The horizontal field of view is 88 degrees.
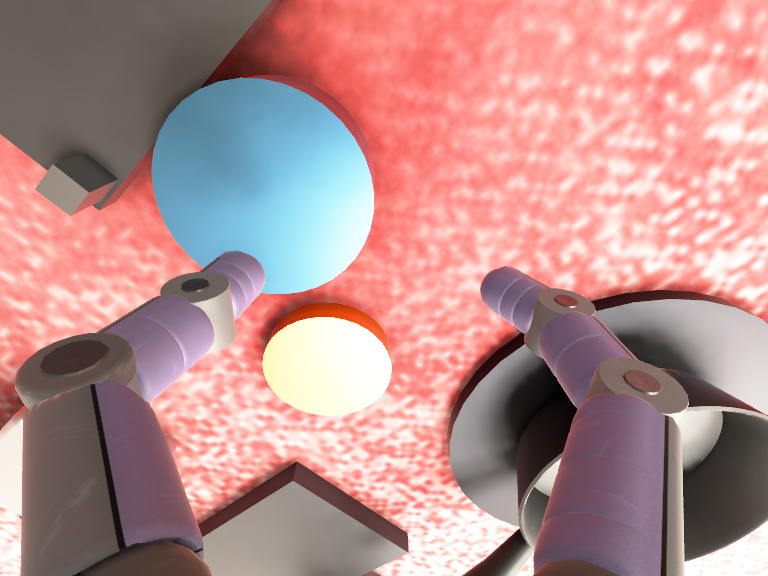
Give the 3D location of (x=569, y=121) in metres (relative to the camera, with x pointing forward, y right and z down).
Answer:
(0.185, 0.086, -0.077)

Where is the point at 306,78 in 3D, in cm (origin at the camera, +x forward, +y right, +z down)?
(17.4, -3.4, -9.1)

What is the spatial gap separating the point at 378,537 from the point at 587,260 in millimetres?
266

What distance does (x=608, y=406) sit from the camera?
0.080 m

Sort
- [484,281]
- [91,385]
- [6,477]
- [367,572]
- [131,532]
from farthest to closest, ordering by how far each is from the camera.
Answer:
[367,572], [6,477], [484,281], [91,385], [131,532]

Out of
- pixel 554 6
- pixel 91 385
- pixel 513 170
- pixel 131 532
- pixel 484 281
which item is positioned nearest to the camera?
pixel 131 532

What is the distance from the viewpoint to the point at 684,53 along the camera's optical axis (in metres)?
0.172

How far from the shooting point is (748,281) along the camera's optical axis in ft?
0.749

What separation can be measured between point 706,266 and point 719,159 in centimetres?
6.1

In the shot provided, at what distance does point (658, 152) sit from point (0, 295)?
35.7cm

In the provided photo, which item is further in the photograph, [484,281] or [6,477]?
[6,477]

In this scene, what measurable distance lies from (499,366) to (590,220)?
97 millimetres

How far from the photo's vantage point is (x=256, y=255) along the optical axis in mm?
178

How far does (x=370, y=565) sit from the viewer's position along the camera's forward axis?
344 millimetres

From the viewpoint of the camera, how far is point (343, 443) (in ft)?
0.956

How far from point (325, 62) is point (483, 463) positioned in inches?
10.61

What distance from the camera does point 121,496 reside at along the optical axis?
56 millimetres

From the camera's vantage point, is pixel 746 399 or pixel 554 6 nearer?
pixel 554 6

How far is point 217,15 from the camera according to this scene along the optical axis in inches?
5.92

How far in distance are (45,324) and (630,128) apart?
0.333 m

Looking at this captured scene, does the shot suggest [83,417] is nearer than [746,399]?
Yes

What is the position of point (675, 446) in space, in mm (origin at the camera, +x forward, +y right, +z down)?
(73, 53, 29)

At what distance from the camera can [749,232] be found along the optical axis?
21.3 cm
